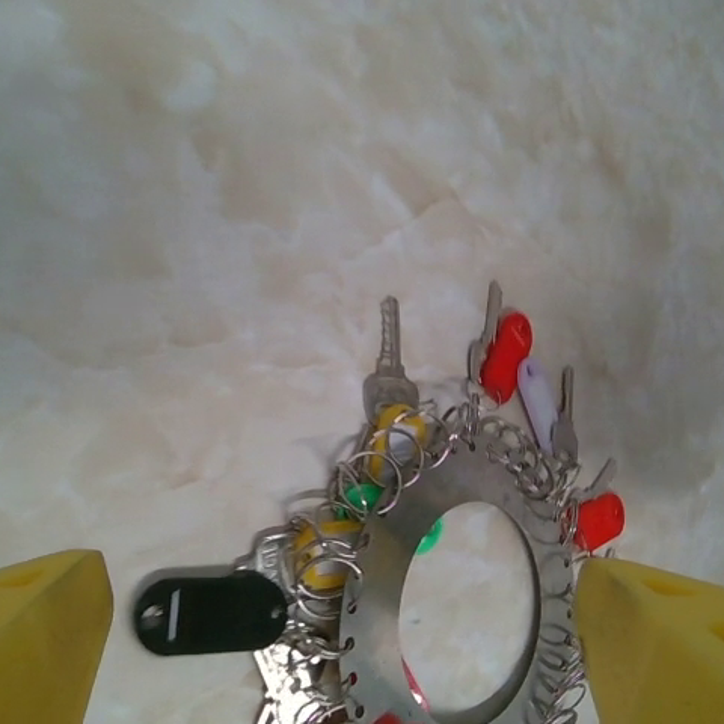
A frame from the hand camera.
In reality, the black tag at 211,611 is 2.3 centimetres wide.
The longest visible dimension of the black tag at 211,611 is 4.8 centimetres.
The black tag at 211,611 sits 18.0 centimetres from the camera.
